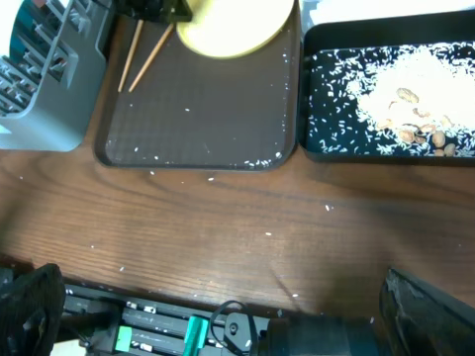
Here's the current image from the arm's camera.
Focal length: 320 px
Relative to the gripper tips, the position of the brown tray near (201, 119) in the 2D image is higher.
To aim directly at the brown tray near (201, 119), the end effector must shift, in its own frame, down.
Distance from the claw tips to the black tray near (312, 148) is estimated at 33.0cm.
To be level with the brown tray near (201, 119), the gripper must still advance 37.8cm.
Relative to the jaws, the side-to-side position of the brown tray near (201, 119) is 2.6cm to the left.
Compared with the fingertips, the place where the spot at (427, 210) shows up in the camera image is higher.
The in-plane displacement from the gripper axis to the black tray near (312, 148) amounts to 11.4cm to the right and 6.2cm down.
